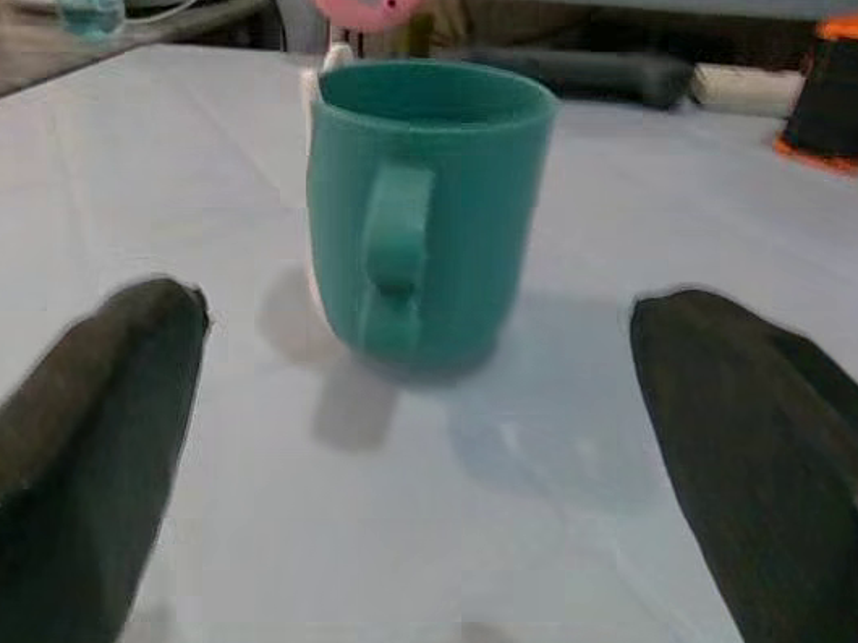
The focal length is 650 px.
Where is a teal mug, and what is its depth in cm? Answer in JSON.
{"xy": [428, 148], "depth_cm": 17.8}
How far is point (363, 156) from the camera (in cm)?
18.6
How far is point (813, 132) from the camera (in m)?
0.408
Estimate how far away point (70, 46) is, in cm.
70.3
